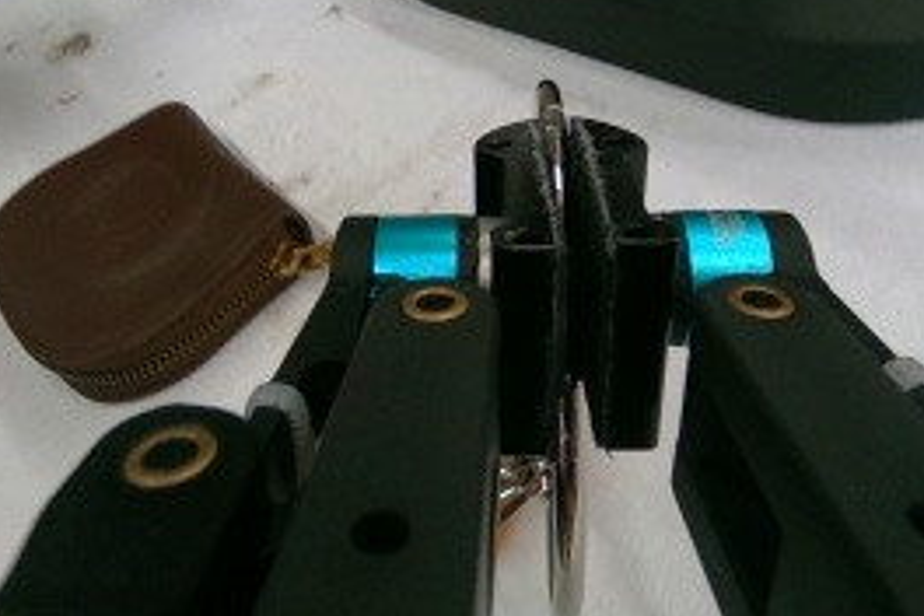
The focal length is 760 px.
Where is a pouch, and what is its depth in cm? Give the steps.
Location: (145, 243)
Endpoints: (23, 346), (247, 166)
Size in pixels = √((247 - 23)² + (346 - 166)²) = 287 px
True size ≈ 8.2 cm
Distance = focal length · true size / size in pixels = 760 · 8.2 / 287 = 21.7 cm
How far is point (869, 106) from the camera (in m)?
0.217
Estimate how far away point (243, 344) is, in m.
0.229
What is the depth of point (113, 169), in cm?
26.1
